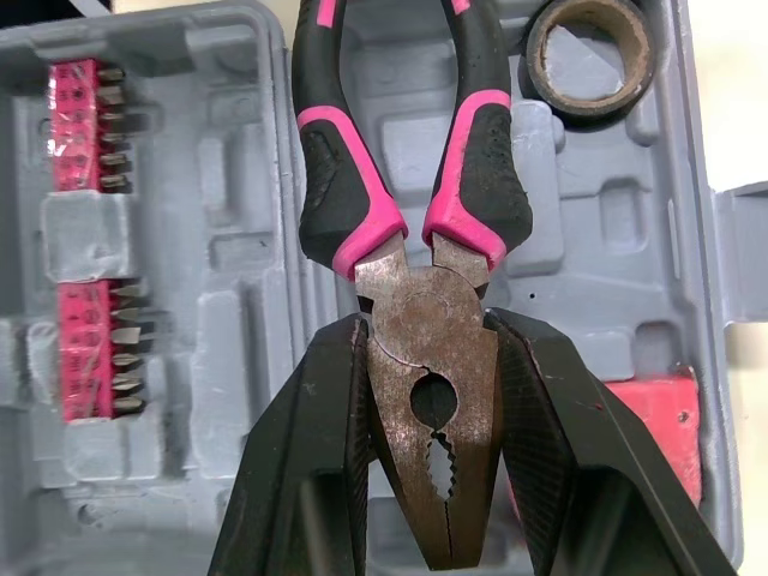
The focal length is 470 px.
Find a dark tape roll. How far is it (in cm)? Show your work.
Location: (539, 54)
Endpoints: (526, 61), (653, 61)
Apparent size = 653 − 526 = 127 px
True size ≈ 4.0 cm
Depth = focal length × true size / apparent size = 470 × 4.0 / 127 = 14.8 cm
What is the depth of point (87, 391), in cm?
15.6
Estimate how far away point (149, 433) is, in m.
0.156
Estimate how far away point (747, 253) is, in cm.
13.4
